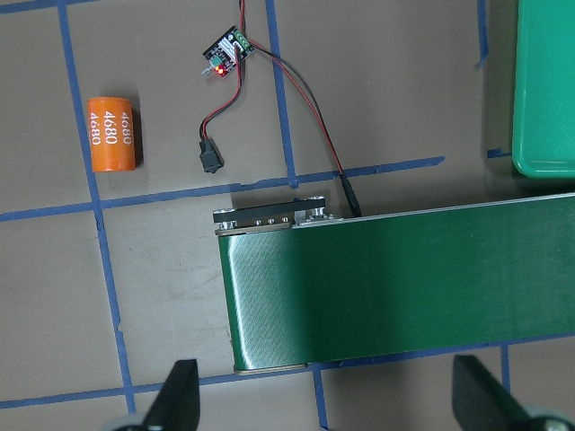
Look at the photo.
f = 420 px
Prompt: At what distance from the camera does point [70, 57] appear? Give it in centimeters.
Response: Measured from the camera, point [70, 57] is 49.0 cm away.

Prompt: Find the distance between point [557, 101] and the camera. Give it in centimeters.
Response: The estimated depth of point [557, 101] from the camera is 49.6 cm.

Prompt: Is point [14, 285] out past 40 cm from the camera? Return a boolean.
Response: True

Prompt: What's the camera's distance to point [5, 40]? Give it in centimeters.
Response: The distance between the lens and point [5, 40] is 48.6 cm.

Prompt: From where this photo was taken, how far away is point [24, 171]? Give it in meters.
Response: From the viewpoint of this photo, point [24, 171] is 0.504 m away.

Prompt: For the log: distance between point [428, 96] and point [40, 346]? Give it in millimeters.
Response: As the crow flies, point [428, 96] to point [40, 346] is 574 mm.

